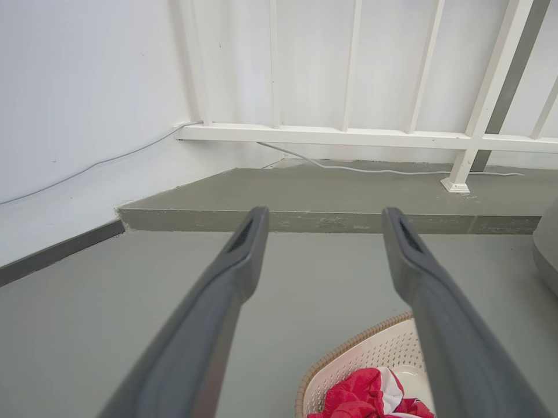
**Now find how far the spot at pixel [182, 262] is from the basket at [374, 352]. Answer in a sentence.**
The spot at pixel [182, 262] lies at a distance from the basket at [374, 352] of about 0.513 metres.

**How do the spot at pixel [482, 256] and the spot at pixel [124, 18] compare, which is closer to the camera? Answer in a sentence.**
Between the spot at pixel [482, 256] and the spot at pixel [124, 18], the one that comes first in depth is the spot at pixel [124, 18].

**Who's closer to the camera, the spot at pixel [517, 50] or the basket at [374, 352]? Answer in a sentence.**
In this photo, of the spot at pixel [517, 50] and the basket at [374, 352], the one closer to the camera is the basket at [374, 352].

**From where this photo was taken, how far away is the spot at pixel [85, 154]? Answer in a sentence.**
Looking through the camera, the spot at pixel [85, 154] is about 0.704 metres away.

